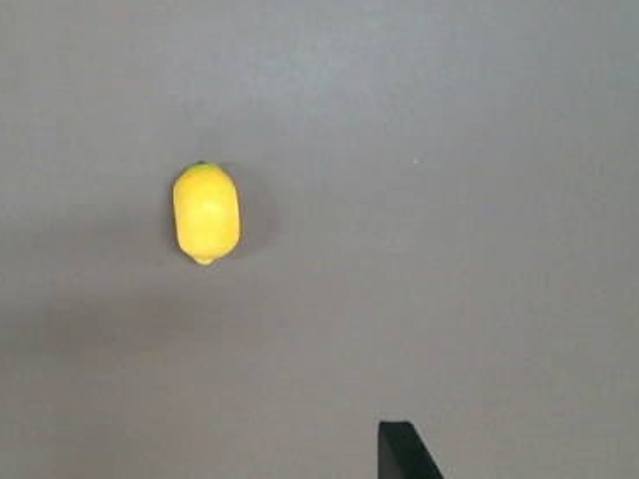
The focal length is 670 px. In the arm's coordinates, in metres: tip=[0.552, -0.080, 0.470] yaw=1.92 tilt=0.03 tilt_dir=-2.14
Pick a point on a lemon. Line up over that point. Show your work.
Lemon: at (205, 194)
Spot straight below the gripper: (217, 218)
Offset right in the picture ≈ -0.011 m
Offset up in the picture ≈ 0.020 m
Picture right, in the arm's axes = (cos(yaw), sin(yaw)) = (cos(1.92), sin(1.92)) = (-0.342, 0.940)
Picture up, in the arm's axes = (-sin(yaw), cos(yaw)) = (-0.940, -0.342)
Move = offset right × picture right + offset up × picture up = -0.011 × (-0.342, 0.940) + 0.020 × (-0.940, -0.342) = (-0.015, -0.017) m
Target = tip + move = (0.552, -0.080) + (-0.015, -0.017) = (0.537, -0.097) m
Length of the move = √((-0.015)² + (-0.017)²) = 0.023 m
Lined up before the move (within 0.02 m)? 0.023 ≥ 0.02, so no
